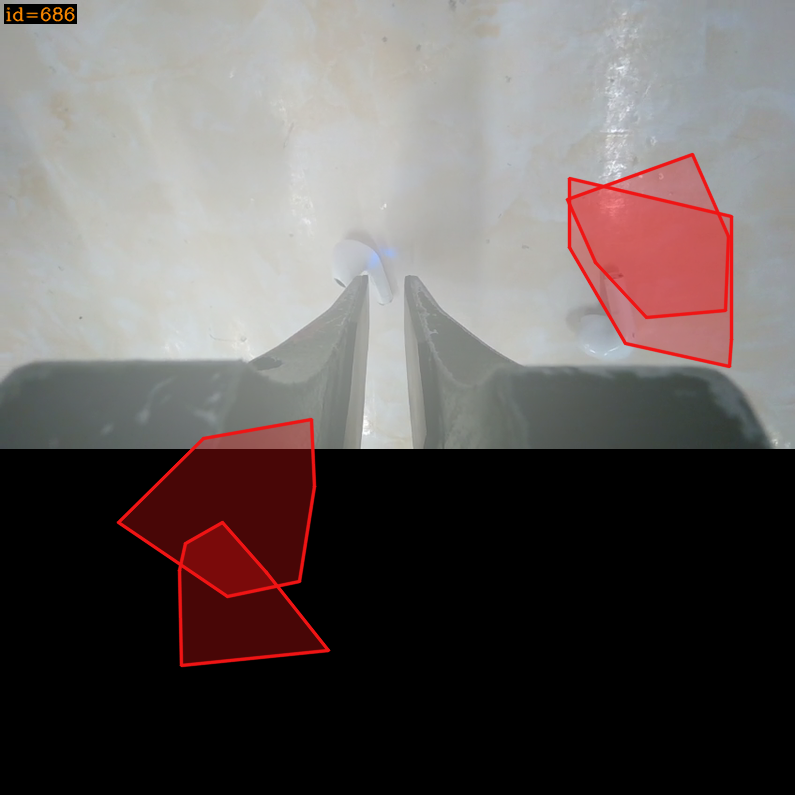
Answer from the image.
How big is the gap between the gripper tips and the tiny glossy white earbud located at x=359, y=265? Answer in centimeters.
1.6 cm
